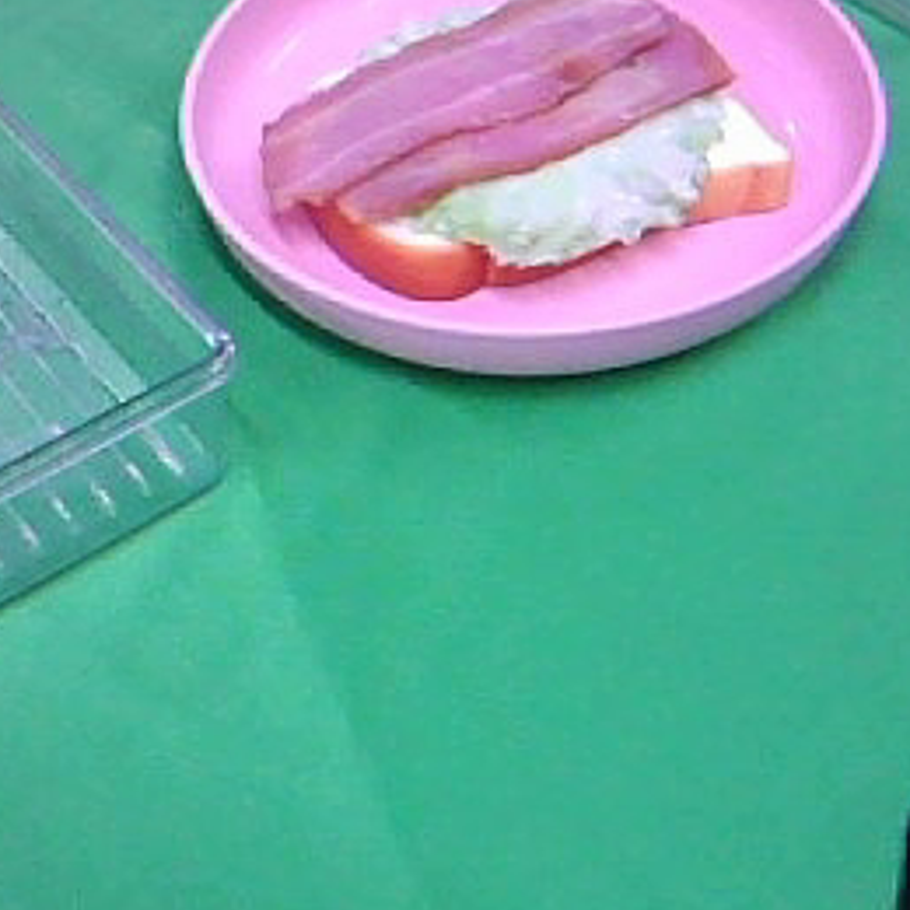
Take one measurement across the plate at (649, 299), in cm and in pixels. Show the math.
Physical size ≈ 20.8 cm
Edge pixels: (183, 133), (883, 133)
Size in the image = 883 - 183 = 700 px
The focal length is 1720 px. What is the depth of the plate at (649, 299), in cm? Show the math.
Depth = focal length × physical size / size in the image = 1720 × 20.8 / 700 = 51.1 cm
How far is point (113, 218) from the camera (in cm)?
46.5
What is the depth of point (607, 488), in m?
0.462
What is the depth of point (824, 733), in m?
0.412
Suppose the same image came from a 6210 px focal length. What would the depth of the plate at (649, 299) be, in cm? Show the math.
Depth = focal length × physical size / size in the image = 6210 × 20.8 / 700 = 184.5 cm
